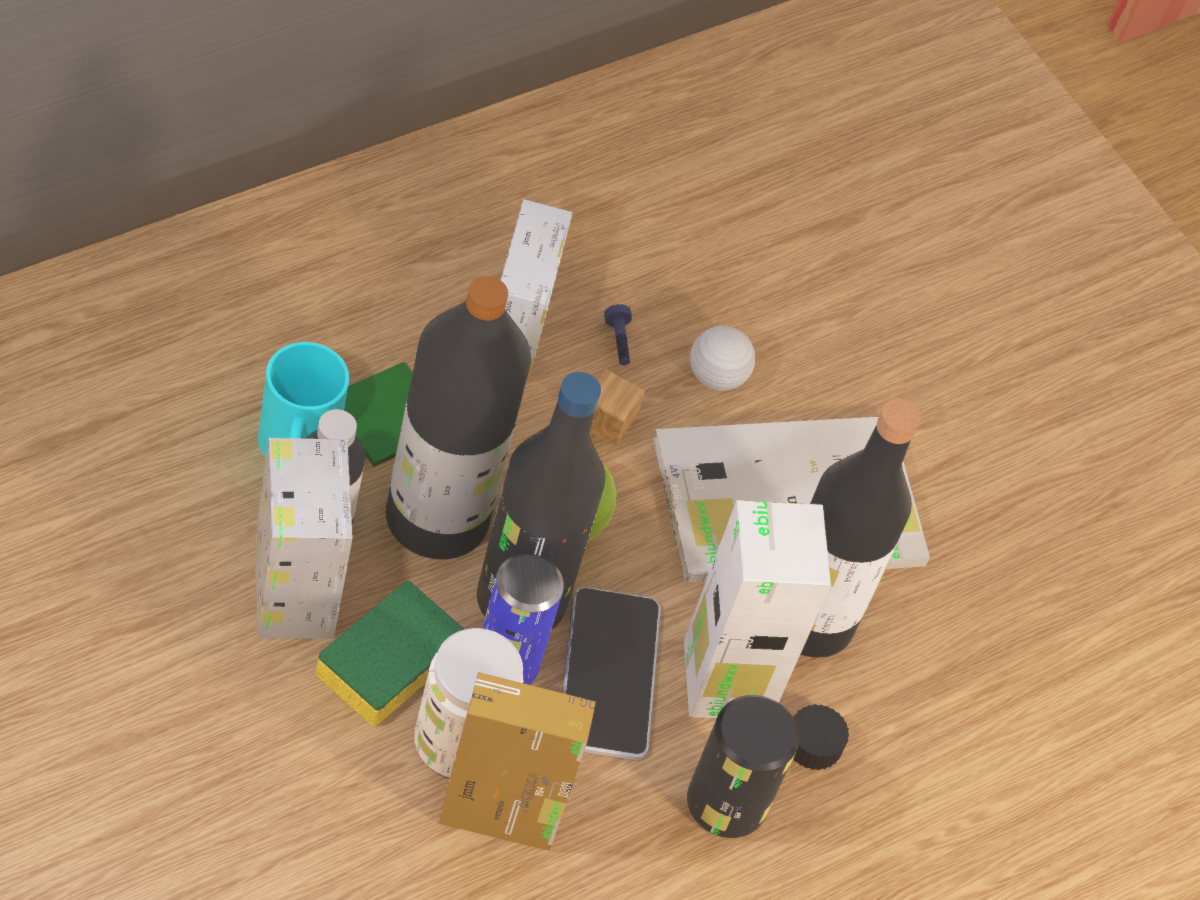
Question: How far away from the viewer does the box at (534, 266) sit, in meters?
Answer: That's 2.52 m.

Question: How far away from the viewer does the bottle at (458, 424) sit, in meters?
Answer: That's 2.29 m.

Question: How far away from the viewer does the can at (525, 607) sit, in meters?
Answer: That's 2.29 m.

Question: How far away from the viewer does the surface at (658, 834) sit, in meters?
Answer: That's 2.35 m.

